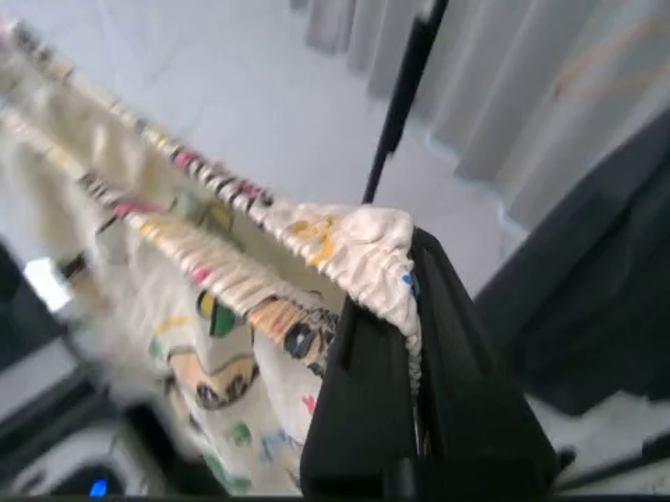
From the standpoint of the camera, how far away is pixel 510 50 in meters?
1.304

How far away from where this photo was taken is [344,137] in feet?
5.495

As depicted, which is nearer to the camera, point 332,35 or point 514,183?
point 514,183

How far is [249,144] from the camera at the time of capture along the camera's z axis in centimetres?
157.0

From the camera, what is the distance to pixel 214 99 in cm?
168.4

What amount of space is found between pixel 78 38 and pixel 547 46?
5.511ft

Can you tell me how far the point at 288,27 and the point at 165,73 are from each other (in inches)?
24.94

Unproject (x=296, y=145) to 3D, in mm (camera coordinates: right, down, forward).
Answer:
(-133, -372, 1608)

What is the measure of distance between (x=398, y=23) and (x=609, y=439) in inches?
58.04

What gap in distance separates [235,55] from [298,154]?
617 mm

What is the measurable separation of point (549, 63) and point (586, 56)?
0.118 metres

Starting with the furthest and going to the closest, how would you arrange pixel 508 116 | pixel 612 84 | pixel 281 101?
pixel 281 101 > pixel 508 116 > pixel 612 84

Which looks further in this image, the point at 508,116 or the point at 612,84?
the point at 508,116

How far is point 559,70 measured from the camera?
1.239m

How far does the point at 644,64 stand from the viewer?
103.0 cm

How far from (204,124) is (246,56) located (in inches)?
18.27

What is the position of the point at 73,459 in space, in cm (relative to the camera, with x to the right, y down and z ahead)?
(-29.9, 23.9, 52.9)

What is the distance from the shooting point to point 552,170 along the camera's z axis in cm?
135.2

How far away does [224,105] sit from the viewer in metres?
1.676

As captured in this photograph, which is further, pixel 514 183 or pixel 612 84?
pixel 514 183

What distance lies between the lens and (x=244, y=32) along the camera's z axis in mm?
1977

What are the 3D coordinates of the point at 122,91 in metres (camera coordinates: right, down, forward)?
(-0.746, -0.563, 1.624)

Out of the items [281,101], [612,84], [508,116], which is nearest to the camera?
[612,84]
